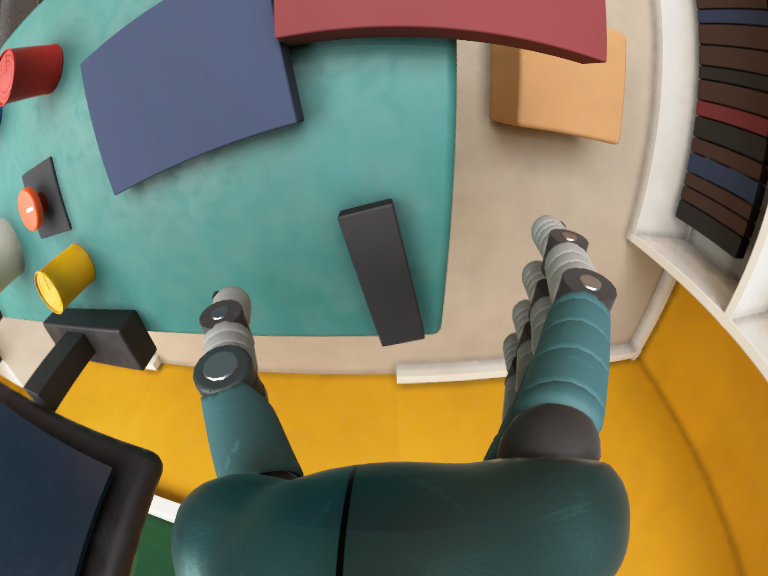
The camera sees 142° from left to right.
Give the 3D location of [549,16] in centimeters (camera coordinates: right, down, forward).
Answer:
(12.4, -20.3, 14.4)

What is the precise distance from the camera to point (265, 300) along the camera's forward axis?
1.092ft

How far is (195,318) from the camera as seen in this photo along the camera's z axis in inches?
13.75

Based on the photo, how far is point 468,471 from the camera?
3.6 centimetres

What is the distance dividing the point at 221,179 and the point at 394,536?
306 mm

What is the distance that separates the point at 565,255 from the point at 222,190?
0.288 metres

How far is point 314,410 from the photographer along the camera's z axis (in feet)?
4.308

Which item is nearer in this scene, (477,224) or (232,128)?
(232,128)

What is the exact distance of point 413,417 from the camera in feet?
4.188

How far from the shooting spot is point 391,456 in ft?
3.671

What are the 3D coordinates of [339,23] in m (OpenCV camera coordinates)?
(-0.031, -0.182, 0.157)

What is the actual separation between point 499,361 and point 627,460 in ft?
2.728

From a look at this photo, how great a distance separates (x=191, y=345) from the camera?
1413 mm

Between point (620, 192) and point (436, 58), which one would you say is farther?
point (620, 192)

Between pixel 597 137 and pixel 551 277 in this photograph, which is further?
pixel 597 137

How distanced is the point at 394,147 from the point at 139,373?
2.011 metres

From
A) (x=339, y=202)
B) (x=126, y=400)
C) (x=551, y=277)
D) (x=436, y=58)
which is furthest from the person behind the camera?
(x=126, y=400)

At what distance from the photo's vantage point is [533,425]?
42 mm

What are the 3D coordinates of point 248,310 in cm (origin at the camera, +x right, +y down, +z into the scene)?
(-6.4, 1.1, 13.6)

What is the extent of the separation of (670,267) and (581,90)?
2.448 ft

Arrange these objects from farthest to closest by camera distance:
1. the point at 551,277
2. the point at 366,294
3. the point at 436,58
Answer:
the point at 366,294
the point at 436,58
the point at 551,277

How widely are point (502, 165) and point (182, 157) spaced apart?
0.973 metres

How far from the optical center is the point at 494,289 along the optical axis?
1.219m
